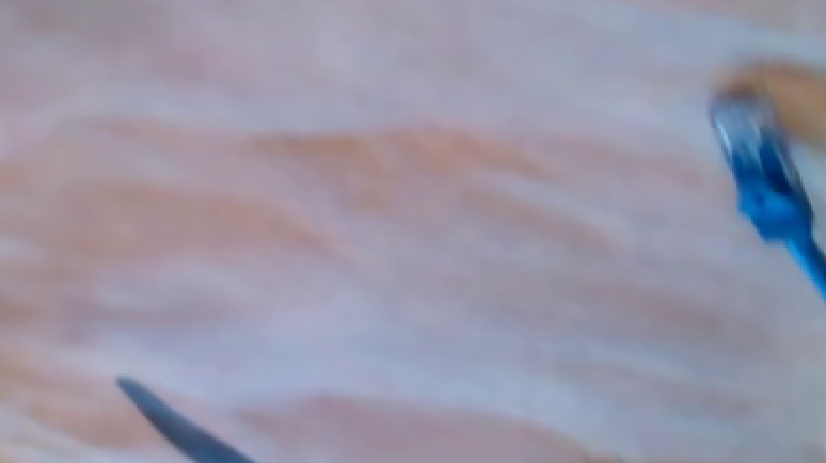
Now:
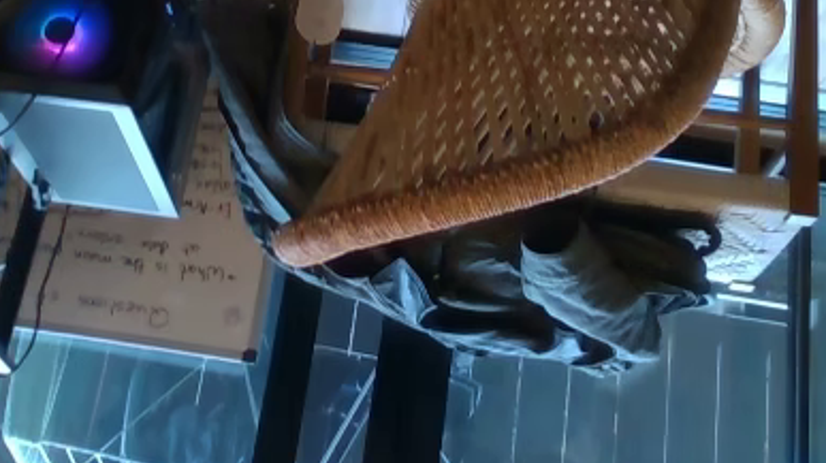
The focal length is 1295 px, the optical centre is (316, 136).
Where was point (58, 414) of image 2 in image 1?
out of view
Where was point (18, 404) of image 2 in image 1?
out of view
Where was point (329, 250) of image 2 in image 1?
out of view
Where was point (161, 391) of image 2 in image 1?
out of view
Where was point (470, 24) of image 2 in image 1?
out of view
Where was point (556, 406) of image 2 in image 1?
out of view
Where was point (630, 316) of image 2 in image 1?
out of view
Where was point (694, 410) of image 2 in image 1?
out of view
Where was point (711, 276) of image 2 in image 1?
out of view
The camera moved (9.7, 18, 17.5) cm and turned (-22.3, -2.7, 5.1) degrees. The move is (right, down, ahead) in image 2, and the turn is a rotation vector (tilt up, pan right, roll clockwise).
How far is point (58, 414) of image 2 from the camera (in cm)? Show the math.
Match in image 1: out of view, so can't triangulate
Depth ~ 294.8 cm
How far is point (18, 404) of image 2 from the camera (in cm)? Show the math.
Match in image 1: out of view, so can't triangulate
Depth ~ 293.2 cm
